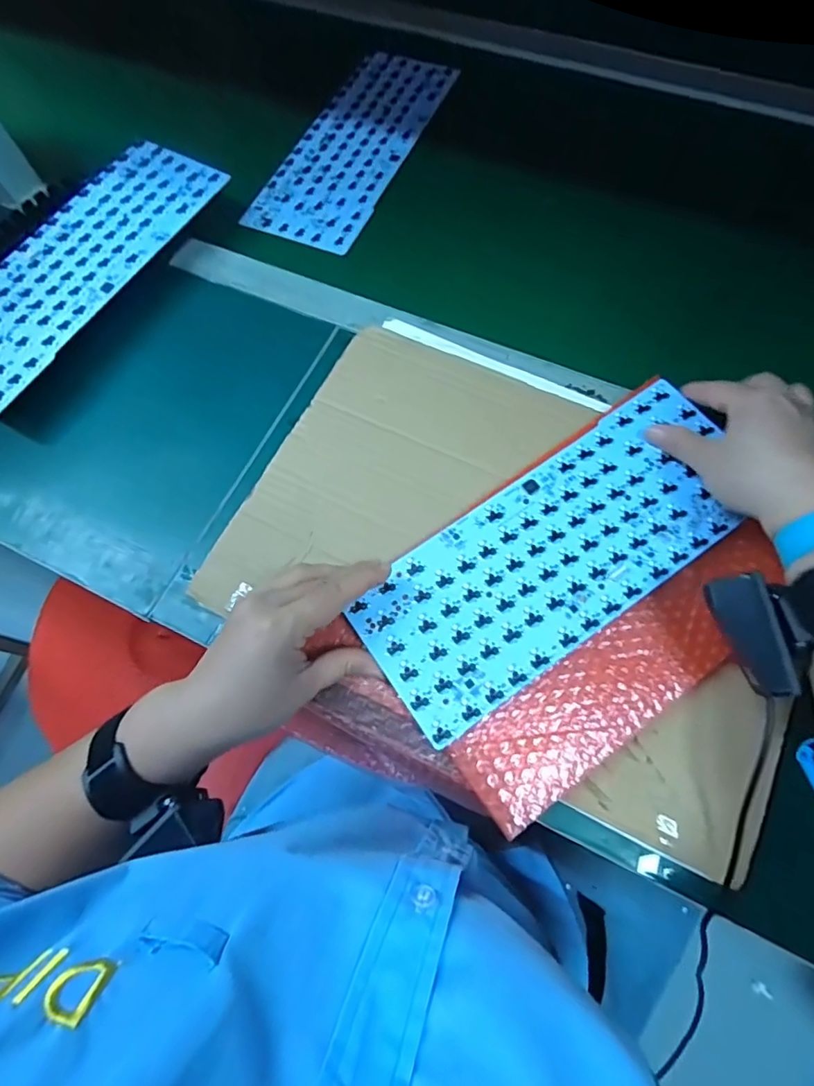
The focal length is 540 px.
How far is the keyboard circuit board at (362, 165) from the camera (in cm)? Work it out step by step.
Opposite edges: (412, 58), (290, 240)
Physical size: about 24.1 cm
Size in pixels = sqrt((412 - 290)^2 + (240 - 58)^2) = 219 px
Distance = focal length * physical size / size in pixels = 540 * 24.1 / 219 = 59.4 cm
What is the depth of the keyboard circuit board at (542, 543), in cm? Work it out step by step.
Opposite edges: (386, 681), (720, 429)
Physical size: about 29.7 cm
Size in pixels = sqrt((720 - 386)^2 + (681 - 429)^2) = 418 px
Distance = focal length * physical size / size in pixels = 540 * 29.7 / 418 = 38.4 cm
